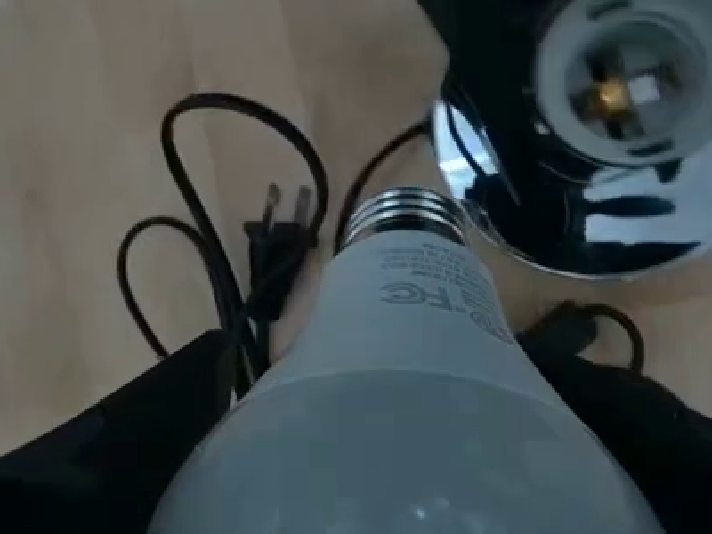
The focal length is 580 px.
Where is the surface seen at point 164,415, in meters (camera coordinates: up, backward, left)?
(-0.019, -0.071, 0.024)

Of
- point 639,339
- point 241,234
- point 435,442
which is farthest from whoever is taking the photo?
point 241,234

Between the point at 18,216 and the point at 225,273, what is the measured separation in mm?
112

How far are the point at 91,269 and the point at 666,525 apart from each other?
0.766ft

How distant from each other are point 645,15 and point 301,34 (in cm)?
11.2

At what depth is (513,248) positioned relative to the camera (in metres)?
0.189

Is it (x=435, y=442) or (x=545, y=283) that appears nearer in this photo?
(x=435, y=442)

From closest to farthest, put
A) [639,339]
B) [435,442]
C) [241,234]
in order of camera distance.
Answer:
[435,442]
[639,339]
[241,234]

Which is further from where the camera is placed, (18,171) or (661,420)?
(18,171)

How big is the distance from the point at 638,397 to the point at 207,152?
0.186 meters

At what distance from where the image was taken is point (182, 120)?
0.227 m

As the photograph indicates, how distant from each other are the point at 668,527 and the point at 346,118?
168 millimetres

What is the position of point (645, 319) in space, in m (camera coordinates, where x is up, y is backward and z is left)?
(-0.016, -0.186, -0.089)

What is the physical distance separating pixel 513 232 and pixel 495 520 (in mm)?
144

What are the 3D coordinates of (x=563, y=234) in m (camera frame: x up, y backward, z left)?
(0.010, -0.184, -0.064)

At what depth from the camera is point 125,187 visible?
23.7 centimetres

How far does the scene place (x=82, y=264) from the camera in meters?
0.245

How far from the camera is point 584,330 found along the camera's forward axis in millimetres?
191

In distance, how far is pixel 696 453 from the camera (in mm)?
66

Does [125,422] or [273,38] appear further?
[273,38]

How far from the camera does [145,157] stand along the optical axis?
23.3 centimetres

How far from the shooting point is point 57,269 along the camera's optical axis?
0.249 metres

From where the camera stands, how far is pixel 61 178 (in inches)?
9.68
